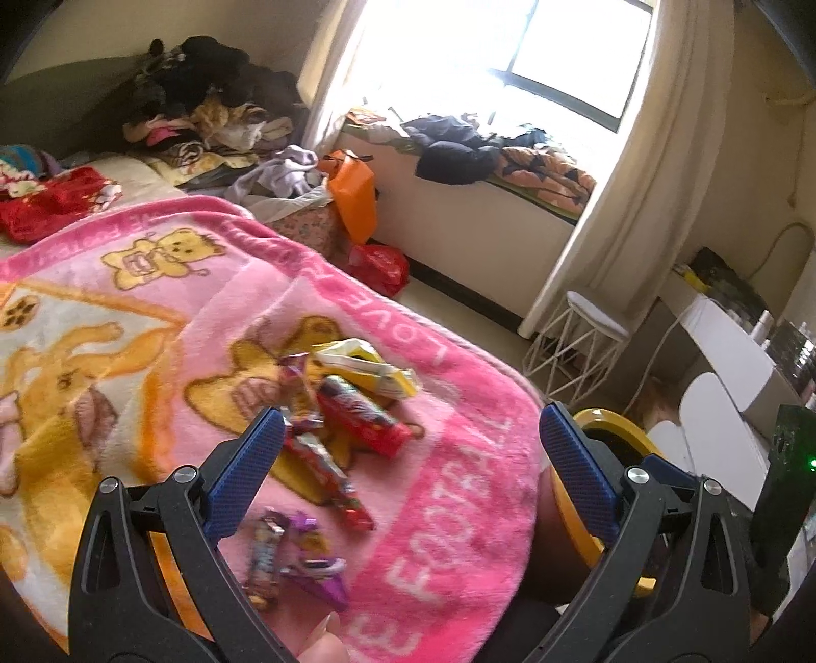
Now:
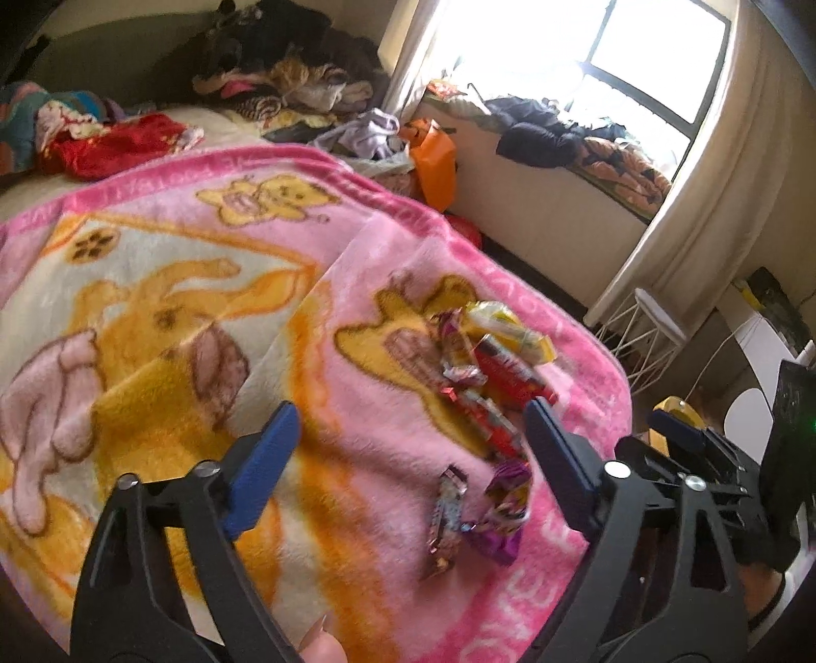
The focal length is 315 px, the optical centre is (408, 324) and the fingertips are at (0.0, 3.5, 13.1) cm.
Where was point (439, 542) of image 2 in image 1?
[252, 581]
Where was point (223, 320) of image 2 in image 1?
[100, 380]
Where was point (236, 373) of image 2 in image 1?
[109, 426]
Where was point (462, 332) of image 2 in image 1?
[304, 376]
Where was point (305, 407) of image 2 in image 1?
[149, 455]
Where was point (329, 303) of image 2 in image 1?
[179, 359]
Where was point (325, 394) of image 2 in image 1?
[168, 444]
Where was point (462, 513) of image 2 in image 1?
[276, 557]
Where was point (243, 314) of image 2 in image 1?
[117, 374]
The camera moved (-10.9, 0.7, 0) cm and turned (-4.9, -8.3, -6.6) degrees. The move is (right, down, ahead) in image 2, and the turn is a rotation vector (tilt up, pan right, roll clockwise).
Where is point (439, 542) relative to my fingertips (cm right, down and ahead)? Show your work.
In image 1: (252, 581)
Lens distortion: too large to triangulate
Estimated depth ≈ 14.9 cm
Right of the camera ≈ 1.8 cm
Down from the camera ≈ 12.5 cm
From the fingertips = (right, down, depth) − fingertips = (1.8, 12.5, 14.9) − (0.0, 3.5, 13.1) = (1.8, 9.0, 1.8) cm
Would closing now pinch that exact spot? no
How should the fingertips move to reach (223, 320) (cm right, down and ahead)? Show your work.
In image 1: (100, 380)
Lens distortion: too large to triangulate
Estimated depth ≈ 21.9 cm
Right of the camera ≈ -14.7 cm
Down from the camera ≈ -0.4 cm
From the fingertips = (right, down, depth) − fingertips = (-14.7, -0.4, 21.9) − (0.0, 3.5, 13.1) = (-14.7, -3.9, 8.8) cm
Would closing now pinch that exact spot? no
